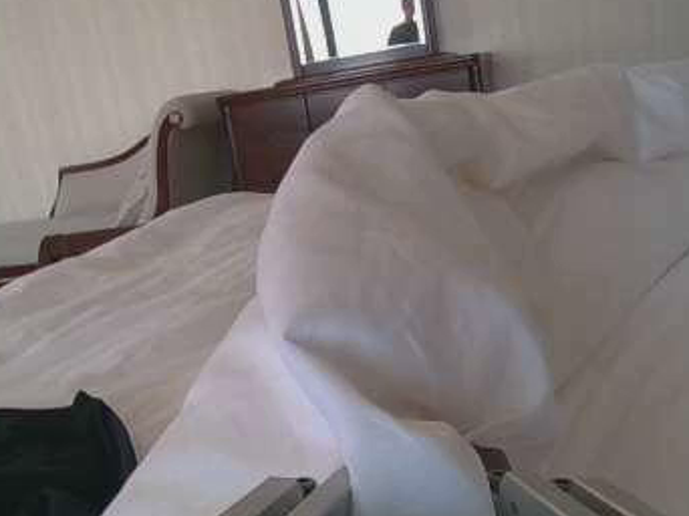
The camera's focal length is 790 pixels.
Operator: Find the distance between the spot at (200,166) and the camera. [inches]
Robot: Around 140.1 inches.
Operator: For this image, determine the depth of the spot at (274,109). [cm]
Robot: Around 343.5 centimeters.
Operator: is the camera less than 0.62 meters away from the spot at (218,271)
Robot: No.
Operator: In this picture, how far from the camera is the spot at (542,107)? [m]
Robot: Around 0.564 meters.
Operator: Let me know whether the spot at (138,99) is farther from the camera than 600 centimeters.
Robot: No.
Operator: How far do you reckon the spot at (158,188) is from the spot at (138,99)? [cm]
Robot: Around 91.3 centimeters.
